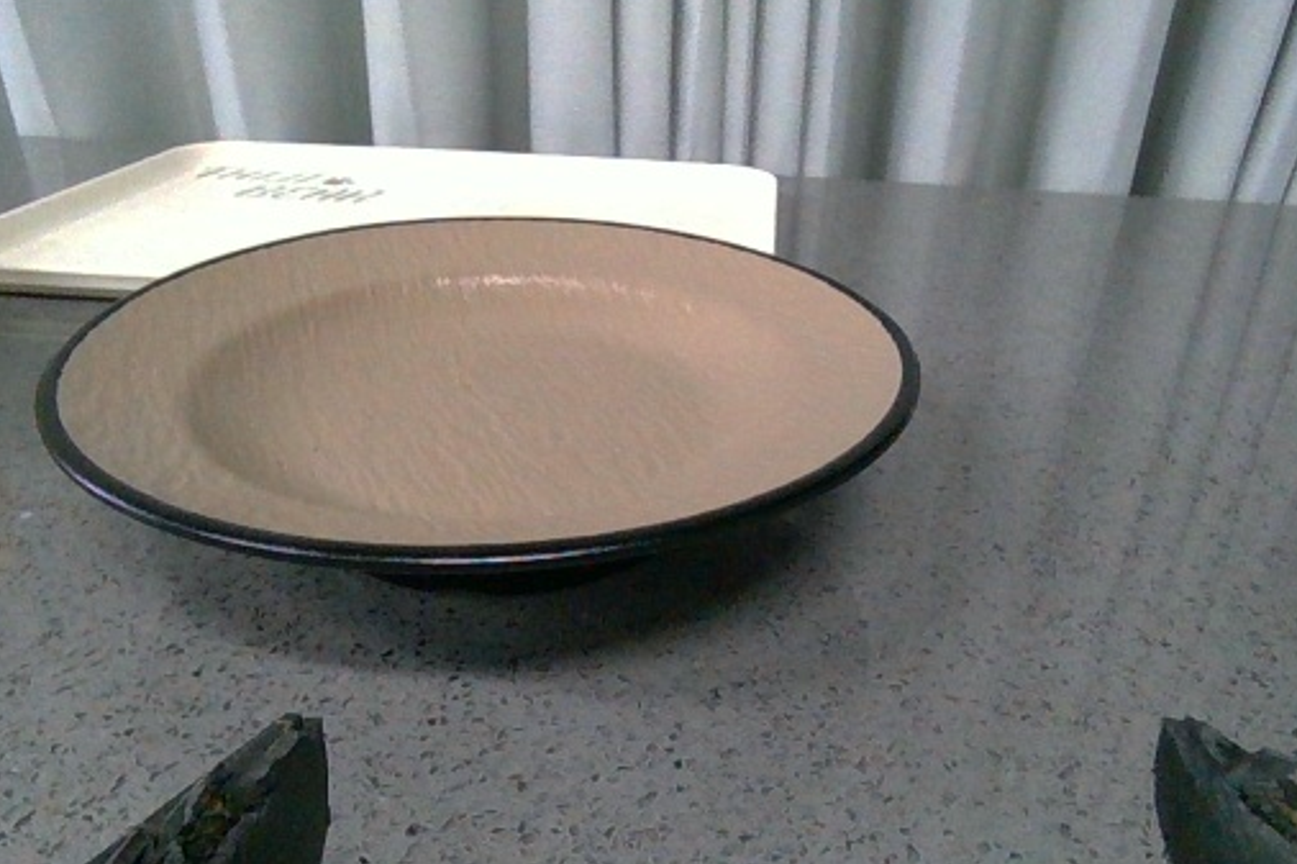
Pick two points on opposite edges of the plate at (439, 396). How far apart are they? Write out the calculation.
Real span ~ 20.5 cm
Edges: (39, 397), (916, 397)
Apparent span = 916 - 39 = 877 px
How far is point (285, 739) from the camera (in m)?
0.092
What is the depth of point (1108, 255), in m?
0.537
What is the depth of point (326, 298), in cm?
32.3
